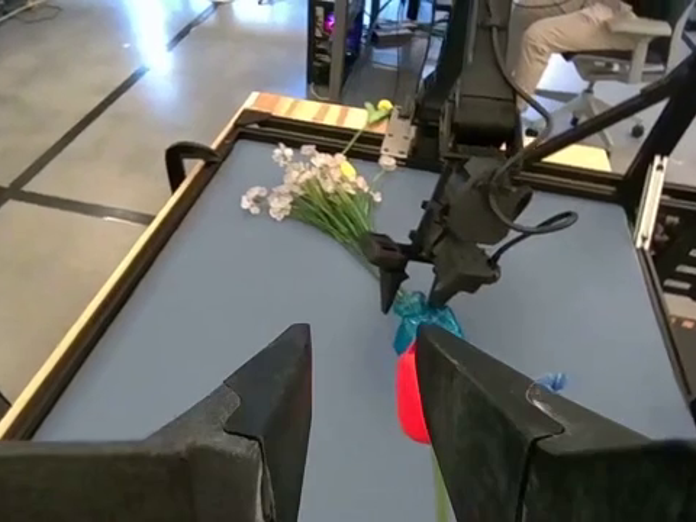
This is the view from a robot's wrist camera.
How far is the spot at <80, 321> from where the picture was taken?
About 0.57 meters.
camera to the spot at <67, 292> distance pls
About 1.59 meters.
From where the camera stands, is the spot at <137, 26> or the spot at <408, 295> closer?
The spot at <408, 295>.
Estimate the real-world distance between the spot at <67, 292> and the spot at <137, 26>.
About 2.32 meters.
